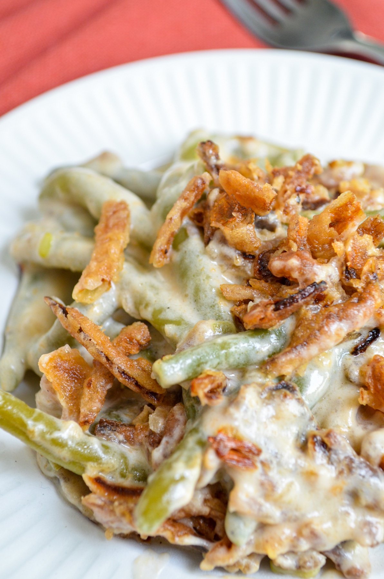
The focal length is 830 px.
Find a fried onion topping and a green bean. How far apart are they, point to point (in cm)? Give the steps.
Fried onion topping: pixel (108, 353), depth: about 24.5 cm
Green bean: pixel (221, 355), depth: about 22.8 cm
Offset across the image: about 3.2 cm
Depth offset = 24.5 - 22.8 = 1.7 cm
Total distance = sqrt(offset across the image^2 + depth offset^2) = sqrt(3.2^2 + 1.7^2) = 3.6 cm
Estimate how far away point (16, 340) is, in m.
0.28
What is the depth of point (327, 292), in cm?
23.6
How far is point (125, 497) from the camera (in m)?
0.23
